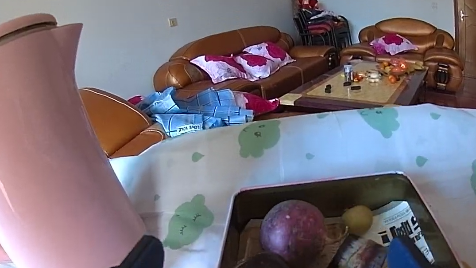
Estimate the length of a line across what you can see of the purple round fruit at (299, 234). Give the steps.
Real size ≈ 4.7 cm
Endpoints: (267, 213), (322, 249)
Apparent size = sqrt((322 - 267)^2 + (249 - 213)^2) = 66 px
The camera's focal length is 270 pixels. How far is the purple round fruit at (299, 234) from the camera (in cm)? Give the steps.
Depth = focal length * real size / apparent size = 270 * 4.7 / 66 = 19.2 cm
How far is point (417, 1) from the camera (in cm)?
309.4
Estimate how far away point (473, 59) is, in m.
3.10
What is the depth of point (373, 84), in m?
1.69
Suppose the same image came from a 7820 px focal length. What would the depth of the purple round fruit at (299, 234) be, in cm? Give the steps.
Depth = focal length * real size / apparent size = 7820 * 4.7 / 66 = 556.9 cm
